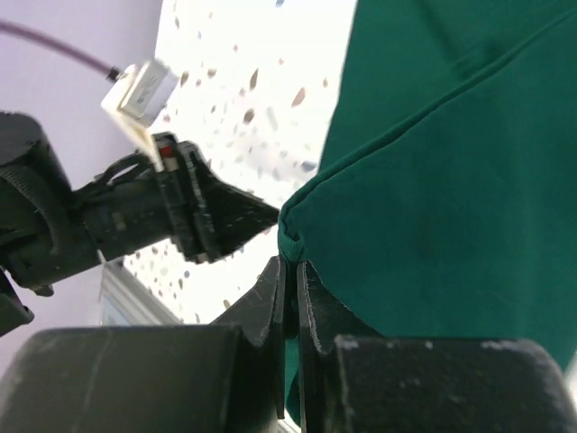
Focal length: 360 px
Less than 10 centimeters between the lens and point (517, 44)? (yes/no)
no
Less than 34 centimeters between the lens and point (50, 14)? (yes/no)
no
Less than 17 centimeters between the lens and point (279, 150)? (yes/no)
no
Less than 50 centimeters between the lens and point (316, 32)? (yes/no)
yes
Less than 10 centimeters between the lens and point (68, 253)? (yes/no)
no
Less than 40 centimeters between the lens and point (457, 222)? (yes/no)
yes
